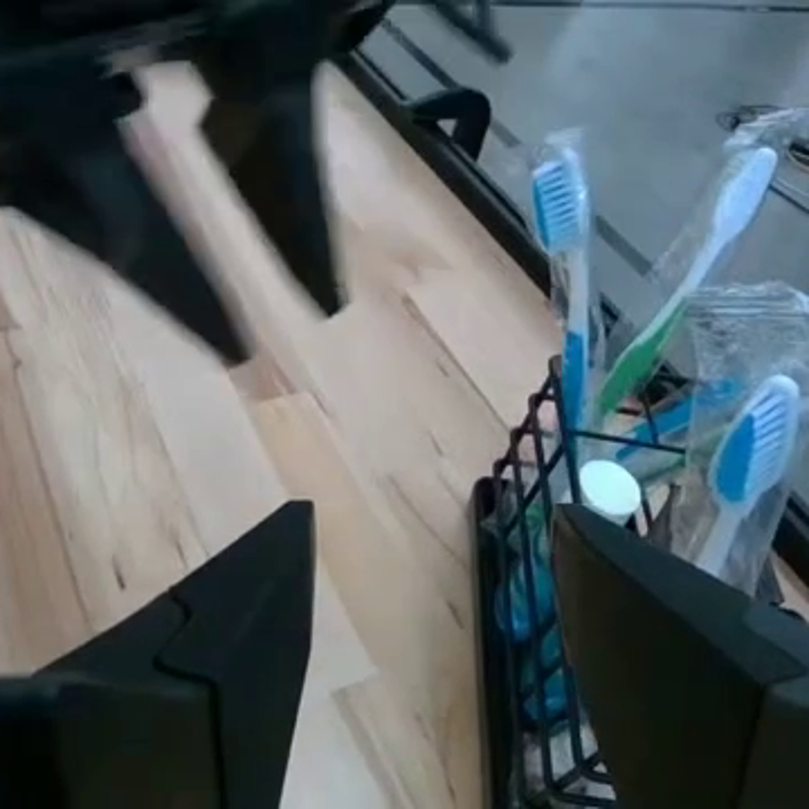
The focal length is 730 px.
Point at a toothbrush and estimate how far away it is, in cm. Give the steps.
Location: (751, 459)
Endpoints: (716, 459), (772, 487)
Apparent size = sqrt((772 - 716)^2 + (487 - 459)^2) = 63 px
True size: about 1.4 cm
Depth = focal length * true size / apparent size = 730 * 1.4 / 63 = 16.2 cm
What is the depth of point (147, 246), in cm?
16.5
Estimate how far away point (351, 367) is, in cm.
40.8
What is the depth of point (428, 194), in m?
0.545
